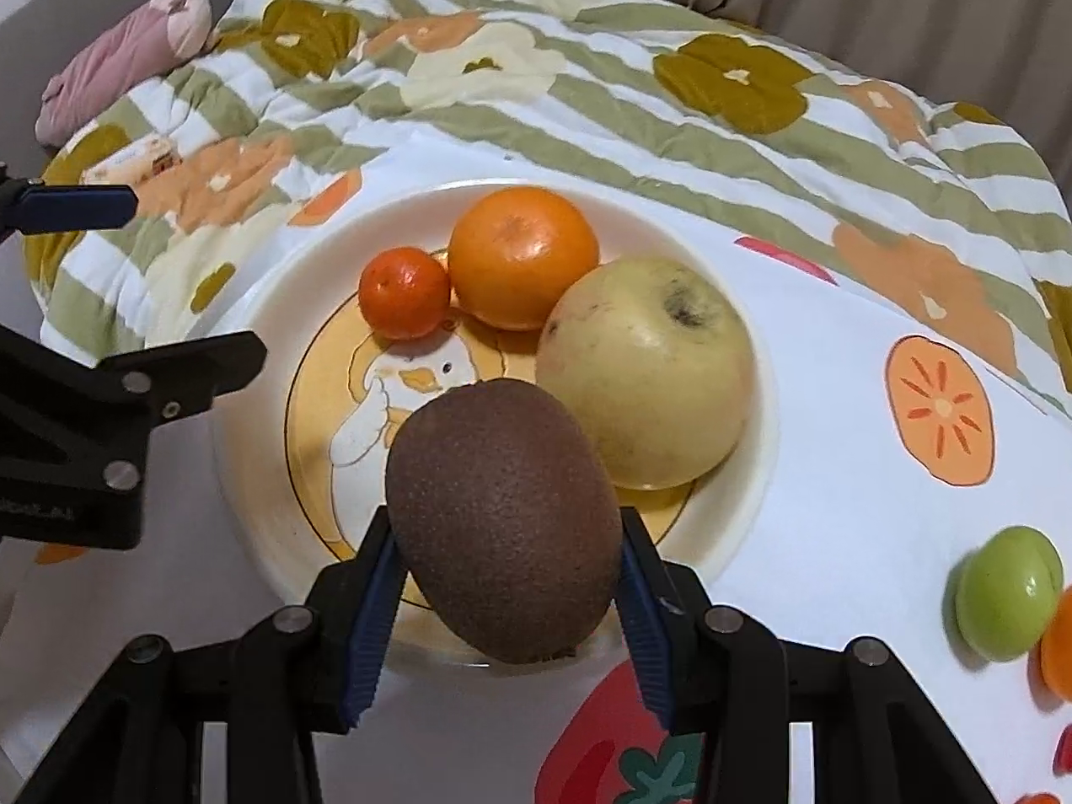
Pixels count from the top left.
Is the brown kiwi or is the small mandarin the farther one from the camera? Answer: the small mandarin
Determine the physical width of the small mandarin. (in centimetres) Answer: 3.6 cm
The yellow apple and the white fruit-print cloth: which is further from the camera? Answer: the white fruit-print cloth
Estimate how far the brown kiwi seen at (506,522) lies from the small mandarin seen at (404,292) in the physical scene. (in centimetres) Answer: 11.7 cm
